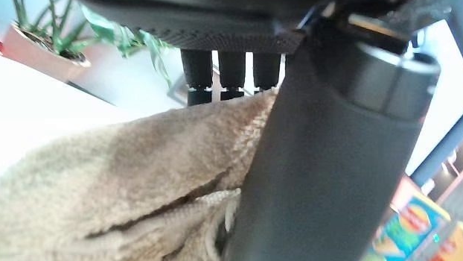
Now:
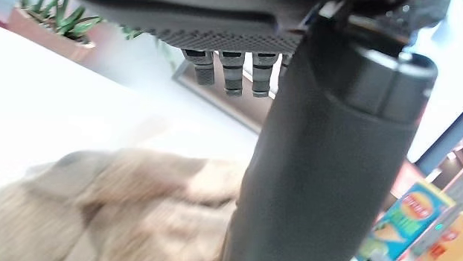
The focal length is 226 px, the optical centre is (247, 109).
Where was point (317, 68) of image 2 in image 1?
on the gripper
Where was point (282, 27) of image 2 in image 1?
on the gripper
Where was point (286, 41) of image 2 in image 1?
on the gripper
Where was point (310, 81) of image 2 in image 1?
on the gripper
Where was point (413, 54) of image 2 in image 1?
on the gripper
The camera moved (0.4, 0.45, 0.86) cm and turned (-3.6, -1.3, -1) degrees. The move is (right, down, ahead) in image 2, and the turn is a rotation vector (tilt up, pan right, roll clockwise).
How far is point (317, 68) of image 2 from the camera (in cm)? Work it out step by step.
Match in image 1: it moves with the camera, so can't triangulate
Depth ≈ 6.0 cm
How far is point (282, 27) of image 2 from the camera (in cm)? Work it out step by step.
Match in image 1: it moves with the camera, so can't triangulate
Depth ≈ 6.3 cm
